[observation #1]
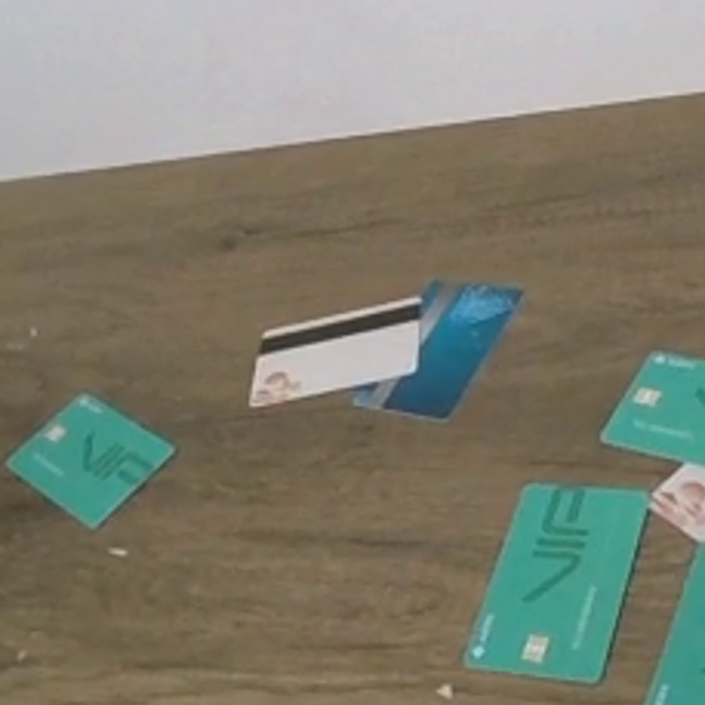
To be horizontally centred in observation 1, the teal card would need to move left.
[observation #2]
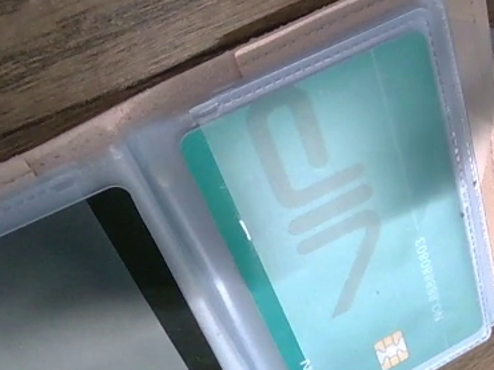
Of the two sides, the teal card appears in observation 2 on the right.
